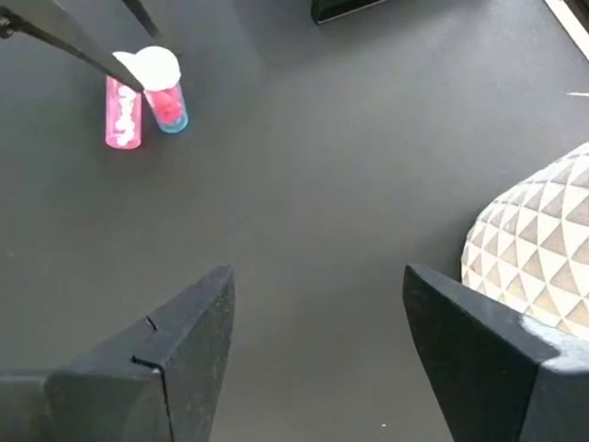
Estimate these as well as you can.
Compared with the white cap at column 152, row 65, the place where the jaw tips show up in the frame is lower.
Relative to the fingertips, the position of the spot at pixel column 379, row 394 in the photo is lower.
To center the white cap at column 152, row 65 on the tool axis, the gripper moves 90 millimeters left and 58 millimeters up.
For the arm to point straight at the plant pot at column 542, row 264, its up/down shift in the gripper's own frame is 28 millimeters down.
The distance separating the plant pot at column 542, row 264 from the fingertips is 130 millimeters.
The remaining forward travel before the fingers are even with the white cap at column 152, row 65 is 150 millimeters.
